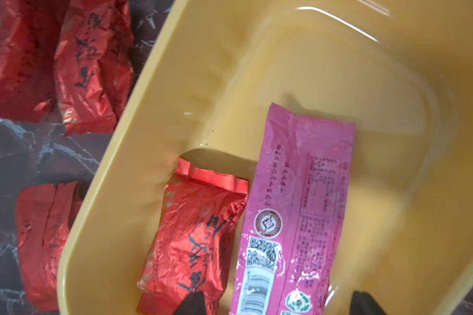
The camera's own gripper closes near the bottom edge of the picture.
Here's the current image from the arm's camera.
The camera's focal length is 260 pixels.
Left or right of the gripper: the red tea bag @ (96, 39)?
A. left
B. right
A
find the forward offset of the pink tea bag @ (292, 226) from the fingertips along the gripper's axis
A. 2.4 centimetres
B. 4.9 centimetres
B
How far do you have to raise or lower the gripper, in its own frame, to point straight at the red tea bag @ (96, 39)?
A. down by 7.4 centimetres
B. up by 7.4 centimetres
B
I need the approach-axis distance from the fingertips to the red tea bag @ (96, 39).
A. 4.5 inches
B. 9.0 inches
A
